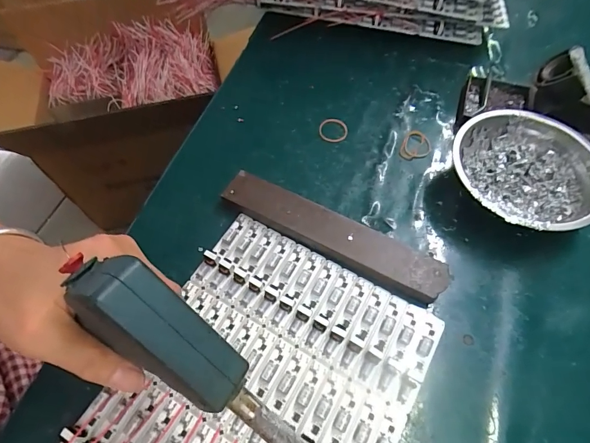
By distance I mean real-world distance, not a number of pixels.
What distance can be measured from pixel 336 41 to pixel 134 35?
2.630 ft

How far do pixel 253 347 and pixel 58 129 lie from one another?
0.718m

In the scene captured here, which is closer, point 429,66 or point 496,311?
point 496,311

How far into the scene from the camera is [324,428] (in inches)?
9.69

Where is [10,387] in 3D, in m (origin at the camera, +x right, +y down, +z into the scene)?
(-0.270, 0.158, 0.341)

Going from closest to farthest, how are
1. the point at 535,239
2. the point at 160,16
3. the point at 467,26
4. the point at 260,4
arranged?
1. the point at 535,239
2. the point at 467,26
3. the point at 260,4
4. the point at 160,16

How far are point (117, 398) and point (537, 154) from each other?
0.417 metres

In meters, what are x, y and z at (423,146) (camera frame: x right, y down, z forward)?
(0.133, -0.077, 0.377)

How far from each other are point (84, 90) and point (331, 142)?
0.955 m

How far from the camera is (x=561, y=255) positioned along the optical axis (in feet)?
1.011

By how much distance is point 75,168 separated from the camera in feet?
2.843

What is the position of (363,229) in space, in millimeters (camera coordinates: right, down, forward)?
(59, 7, 315)

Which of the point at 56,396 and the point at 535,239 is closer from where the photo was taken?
the point at 56,396

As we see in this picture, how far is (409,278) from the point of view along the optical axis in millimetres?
287

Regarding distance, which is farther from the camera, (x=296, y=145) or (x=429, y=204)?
(x=296, y=145)

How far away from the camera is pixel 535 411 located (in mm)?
250

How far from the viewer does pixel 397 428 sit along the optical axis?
24.7cm

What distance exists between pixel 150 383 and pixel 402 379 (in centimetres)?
18.3

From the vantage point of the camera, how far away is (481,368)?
266mm

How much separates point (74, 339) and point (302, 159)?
25.8 centimetres

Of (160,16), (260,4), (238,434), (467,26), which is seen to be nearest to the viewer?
(238,434)

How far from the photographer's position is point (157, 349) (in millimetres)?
155

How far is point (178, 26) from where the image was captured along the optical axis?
3.314 feet
